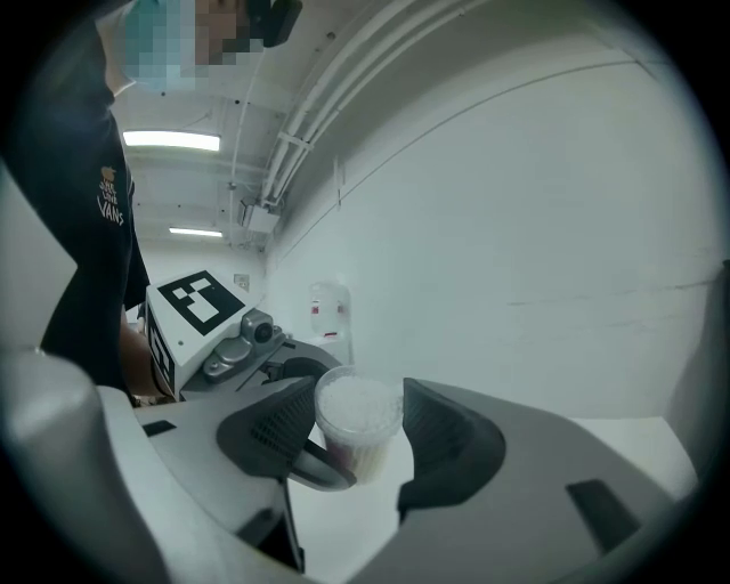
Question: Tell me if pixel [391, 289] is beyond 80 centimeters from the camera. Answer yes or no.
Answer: yes

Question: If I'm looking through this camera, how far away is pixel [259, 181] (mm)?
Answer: Looks like 2420 millimeters.

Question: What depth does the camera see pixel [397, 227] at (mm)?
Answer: About 1024 millimeters.

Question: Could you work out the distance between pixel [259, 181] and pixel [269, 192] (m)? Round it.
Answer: I get 0.76 meters.

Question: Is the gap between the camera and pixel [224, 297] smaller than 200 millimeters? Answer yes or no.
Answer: yes

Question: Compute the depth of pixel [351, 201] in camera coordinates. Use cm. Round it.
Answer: About 141 centimeters from the camera.

